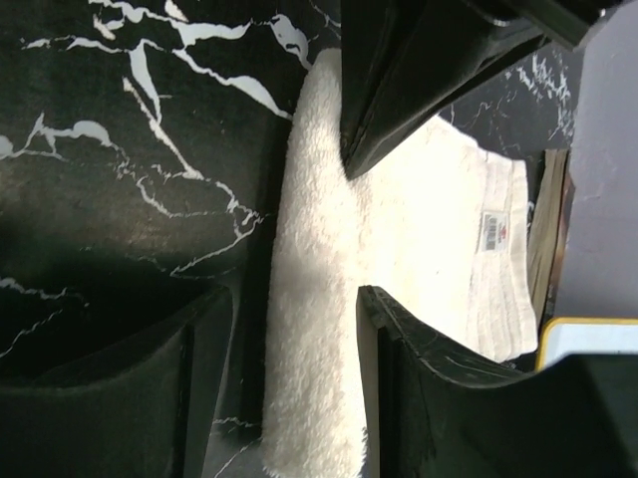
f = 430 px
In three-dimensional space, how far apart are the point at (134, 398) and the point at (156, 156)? Roughly 8.2 centimeters.
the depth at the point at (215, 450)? 15.8 centimeters, roughly.
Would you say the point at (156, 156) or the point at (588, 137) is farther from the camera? My answer is the point at (588, 137).
